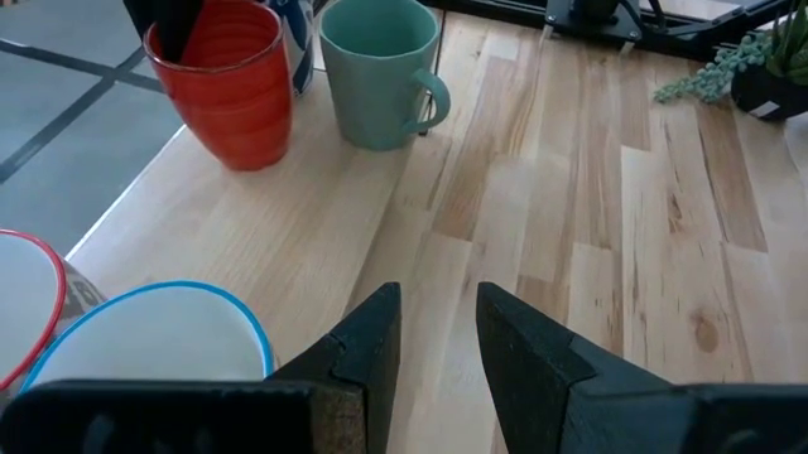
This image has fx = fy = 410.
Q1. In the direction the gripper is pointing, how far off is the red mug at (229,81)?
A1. 17.2 centimeters from the fingertips.

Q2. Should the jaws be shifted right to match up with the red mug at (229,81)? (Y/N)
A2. N

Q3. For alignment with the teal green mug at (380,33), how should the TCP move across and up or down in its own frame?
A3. It's 3.3 centimeters left and 9.4 centimeters up.

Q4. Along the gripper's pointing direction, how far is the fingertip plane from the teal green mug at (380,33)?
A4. 27.3 centimeters from the fingertips.

